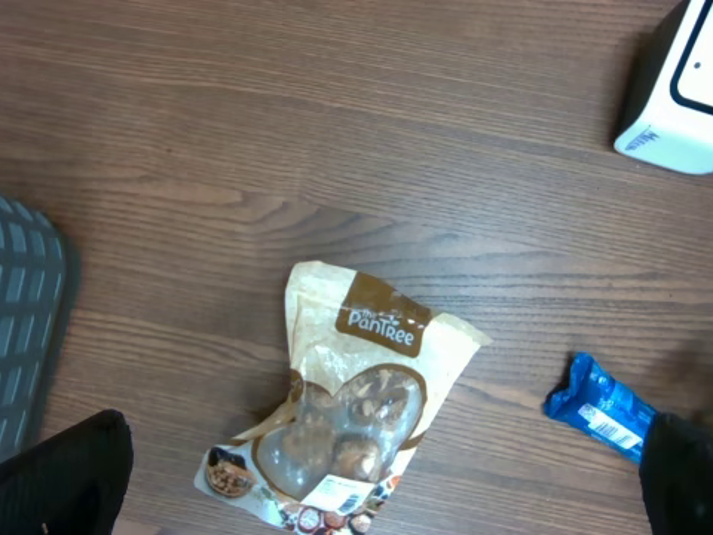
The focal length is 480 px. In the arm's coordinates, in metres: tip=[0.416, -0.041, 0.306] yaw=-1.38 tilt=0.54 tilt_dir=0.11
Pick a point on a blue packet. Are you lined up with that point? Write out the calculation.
Blue packet: pixel (596, 406)
Going straight down, the gripper lands at: (359, 344)
Error right in the picture ≈ 0.186 m
Error up in the picture ≈ -0.047 m
Picture right, in the arm's axes = (cos(yaw), sin(yaw)) = (cos(-1.38), sin(-1.38)) = (0.190, -0.982)
Picture up, in the arm's axes = (-sin(yaw), cos(yaw)) = (0.982, 0.190)
Move = error right × picture right + error up × picture up = 0.186 × (0.190, -0.982) + (-0.047) × (0.982, 0.190) = (-0.011, -0.192) m
Goal = tip + move = (0.416, -0.041) + (-0.011, -0.192) = (0.405, -0.233) m
Length of the move = √((-0.011)² + (-0.192)²) = 0.192 m
Lined up (within 0.02 m)? 0.192 ≥ 0.02, so no
